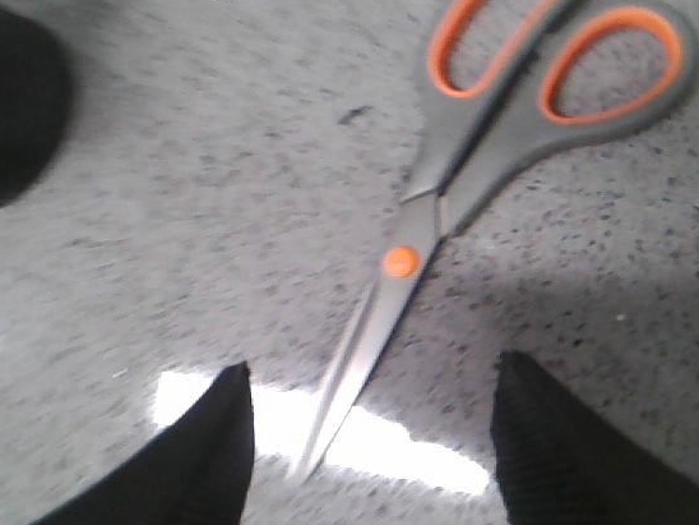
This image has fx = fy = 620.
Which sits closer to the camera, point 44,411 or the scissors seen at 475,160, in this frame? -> the scissors seen at 475,160
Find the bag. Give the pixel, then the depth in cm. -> no bag in view
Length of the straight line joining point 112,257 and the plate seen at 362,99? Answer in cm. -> plate not found
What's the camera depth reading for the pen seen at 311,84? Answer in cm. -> no pen in this image
